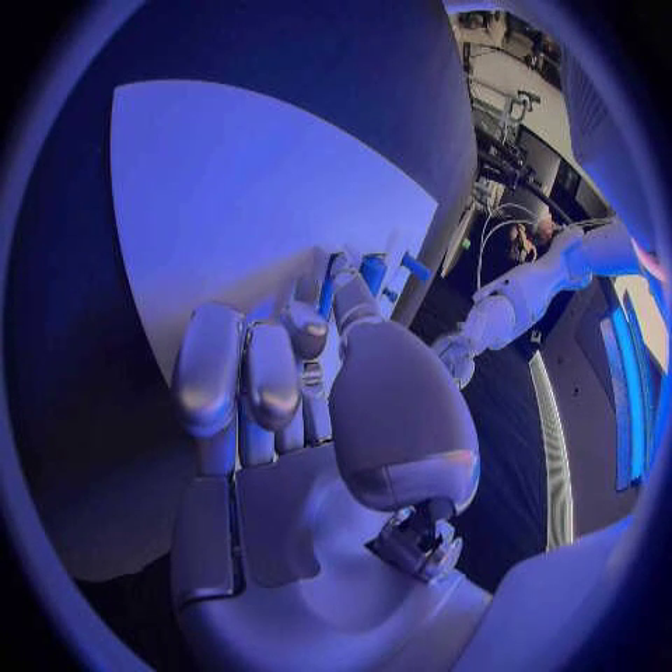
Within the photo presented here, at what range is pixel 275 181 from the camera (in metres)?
0.08

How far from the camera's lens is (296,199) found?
0.10m

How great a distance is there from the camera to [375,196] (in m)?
0.14

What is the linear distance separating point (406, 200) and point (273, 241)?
170 millimetres

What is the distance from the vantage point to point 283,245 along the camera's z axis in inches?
4.17

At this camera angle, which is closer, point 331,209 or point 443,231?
point 331,209

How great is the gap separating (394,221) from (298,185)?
5.30 inches

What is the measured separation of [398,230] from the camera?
204 millimetres

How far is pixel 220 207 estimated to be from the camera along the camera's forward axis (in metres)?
0.07

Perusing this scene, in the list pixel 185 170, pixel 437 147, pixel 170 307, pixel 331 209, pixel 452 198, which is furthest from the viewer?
pixel 452 198

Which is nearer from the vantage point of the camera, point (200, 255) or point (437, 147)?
point (200, 255)

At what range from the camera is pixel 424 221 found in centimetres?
26.7

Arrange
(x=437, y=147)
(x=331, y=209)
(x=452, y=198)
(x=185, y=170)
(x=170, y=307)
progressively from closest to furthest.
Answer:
(x=185, y=170) → (x=170, y=307) → (x=331, y=209) → (x=437, y=147) → (x=452, y=198)

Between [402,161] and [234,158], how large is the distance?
0.16 meters

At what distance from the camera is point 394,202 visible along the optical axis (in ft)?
0.56

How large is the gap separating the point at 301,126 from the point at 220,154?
43 mm

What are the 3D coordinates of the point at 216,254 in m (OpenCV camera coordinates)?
(-0.055, -0.032, 0.078)

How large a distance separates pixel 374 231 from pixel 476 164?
1.843ft

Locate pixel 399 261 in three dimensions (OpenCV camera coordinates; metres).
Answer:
(0.098, -0.087, 0.254)

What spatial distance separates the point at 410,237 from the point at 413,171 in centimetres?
8.9

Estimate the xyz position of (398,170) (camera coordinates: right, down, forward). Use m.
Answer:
(0.064, -0.127, 0.147)

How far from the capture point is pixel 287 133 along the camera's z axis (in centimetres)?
7.0

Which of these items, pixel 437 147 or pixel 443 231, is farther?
pixel 443 231
